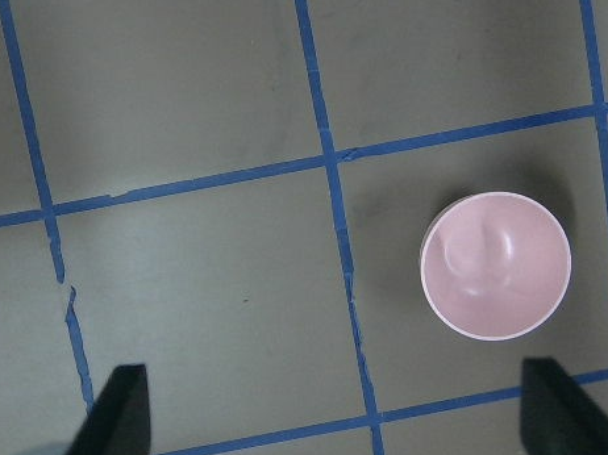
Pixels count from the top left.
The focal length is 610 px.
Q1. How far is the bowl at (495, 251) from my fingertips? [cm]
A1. Close to 41.1 cm.

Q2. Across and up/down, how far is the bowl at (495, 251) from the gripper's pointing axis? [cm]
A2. Move the gripper 16.8 cm right and 6.5 cm down.

